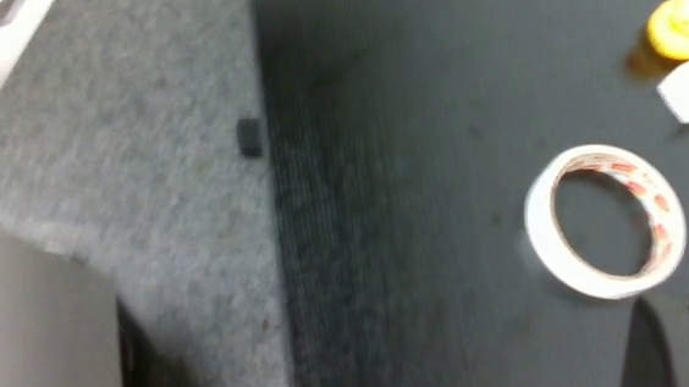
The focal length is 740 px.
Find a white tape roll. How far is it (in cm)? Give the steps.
Position in the image: (605, 222)
Endpoints: (548, 166), (662, 280)
Apparent size = √((662 − 548)² + (280 − 166)²) = 161 px
Actual size ≈ 9.1 cm
Depth = focal length × actual size ÷ apparent size = 740 × 9.1 ÷ 161 = 41.8 cm
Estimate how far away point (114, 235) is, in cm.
105.2
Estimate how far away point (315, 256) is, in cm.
40.0
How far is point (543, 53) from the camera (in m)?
0.49
